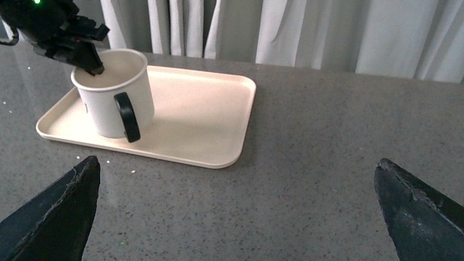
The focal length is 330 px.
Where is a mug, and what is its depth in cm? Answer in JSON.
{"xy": [116, 97], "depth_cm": 40.3}
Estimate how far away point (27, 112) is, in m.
0.536
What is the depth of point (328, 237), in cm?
34.3
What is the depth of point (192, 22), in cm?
64.8
